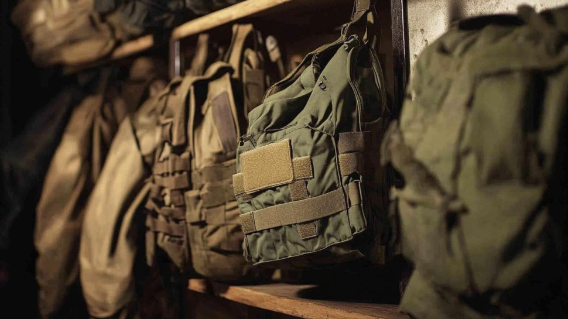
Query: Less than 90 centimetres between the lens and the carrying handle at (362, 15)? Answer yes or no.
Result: No
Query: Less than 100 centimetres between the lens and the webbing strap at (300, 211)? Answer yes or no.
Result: No
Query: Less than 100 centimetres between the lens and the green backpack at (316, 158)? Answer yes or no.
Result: No
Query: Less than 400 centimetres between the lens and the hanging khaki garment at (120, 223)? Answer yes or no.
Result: Yes
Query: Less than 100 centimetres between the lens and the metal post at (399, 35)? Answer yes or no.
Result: No
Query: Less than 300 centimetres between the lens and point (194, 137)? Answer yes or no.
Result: Yes
